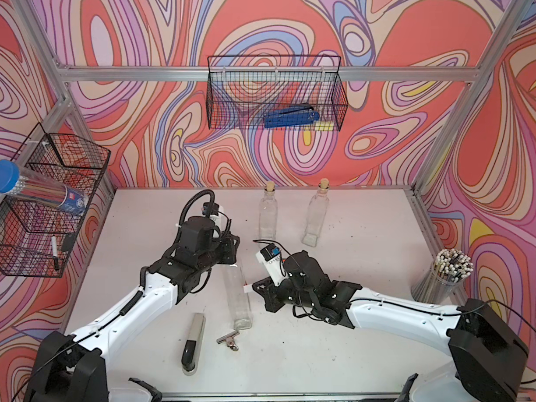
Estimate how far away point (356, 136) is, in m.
1.099
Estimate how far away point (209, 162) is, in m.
1.176
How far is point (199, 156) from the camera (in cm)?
116.4
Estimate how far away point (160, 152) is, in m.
1.142
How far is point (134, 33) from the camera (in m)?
0.850
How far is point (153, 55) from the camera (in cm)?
89.3
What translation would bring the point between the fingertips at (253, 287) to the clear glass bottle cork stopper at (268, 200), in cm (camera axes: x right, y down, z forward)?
4.1, -23.0, 7.7
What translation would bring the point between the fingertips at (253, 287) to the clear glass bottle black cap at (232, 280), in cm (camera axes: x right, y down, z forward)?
-5.5, -1.8, 0.4
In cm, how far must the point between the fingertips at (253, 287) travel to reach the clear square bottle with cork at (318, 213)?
29.4
